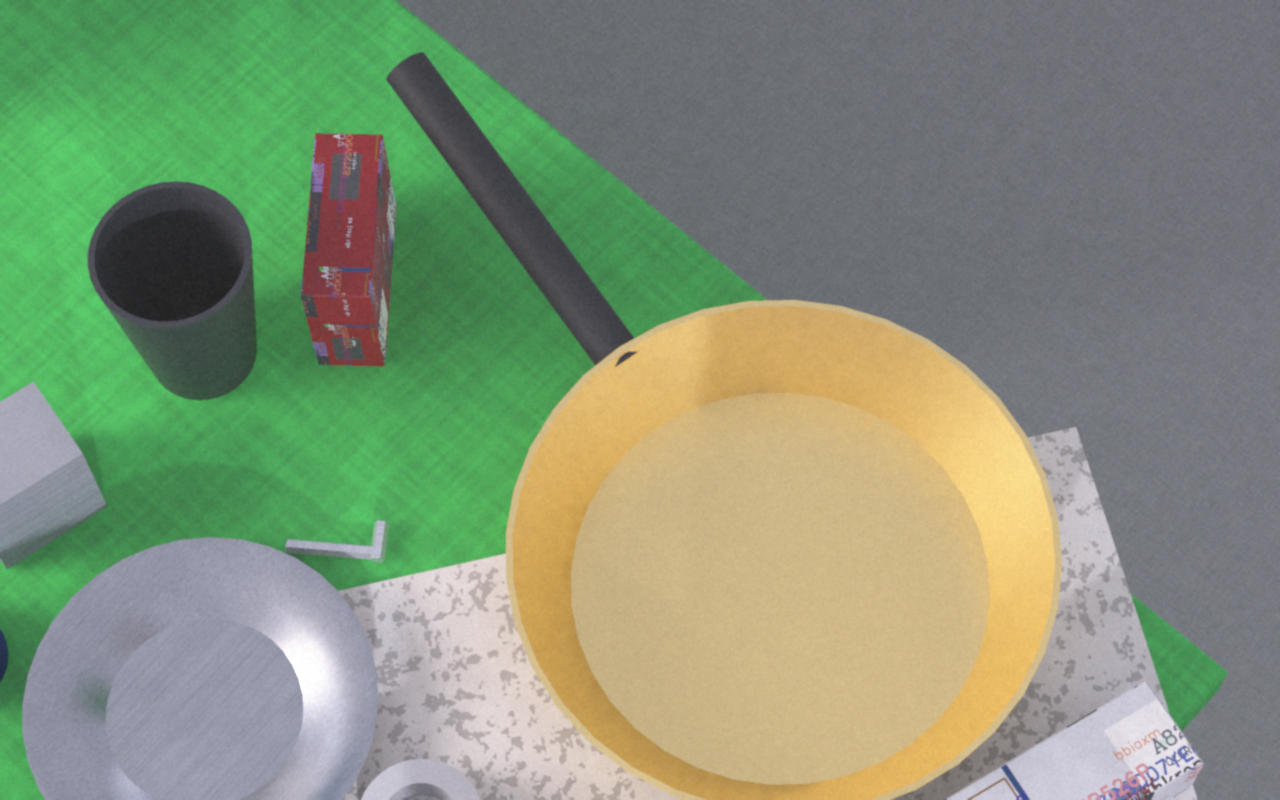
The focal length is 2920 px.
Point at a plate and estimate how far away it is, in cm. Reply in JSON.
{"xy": [202, 681], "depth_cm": 127.8}
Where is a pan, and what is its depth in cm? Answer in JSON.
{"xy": [764, 531], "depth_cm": 130.5}
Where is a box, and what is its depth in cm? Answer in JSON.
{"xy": [349, 249], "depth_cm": 129.0}
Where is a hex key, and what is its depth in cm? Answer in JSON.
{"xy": [343, 548], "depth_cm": 130.3}
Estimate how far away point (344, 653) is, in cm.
127.3
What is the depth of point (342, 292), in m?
1.281
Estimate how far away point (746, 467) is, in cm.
131.8
